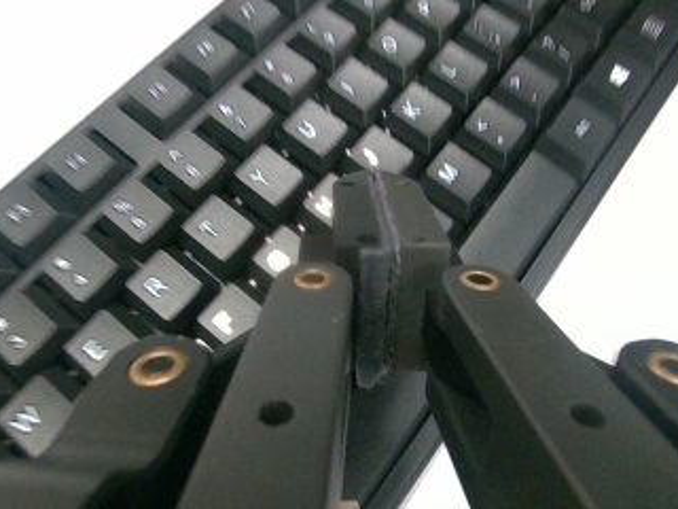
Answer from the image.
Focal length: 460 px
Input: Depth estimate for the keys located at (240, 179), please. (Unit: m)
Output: about 0.119 m
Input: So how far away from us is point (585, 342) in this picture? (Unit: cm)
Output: about 12.8 cm
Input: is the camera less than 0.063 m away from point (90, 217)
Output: nope
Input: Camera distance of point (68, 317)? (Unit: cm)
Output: about 10.9 cm
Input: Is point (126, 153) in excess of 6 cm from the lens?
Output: yep
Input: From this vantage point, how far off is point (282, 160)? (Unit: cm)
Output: about 12.1 cm
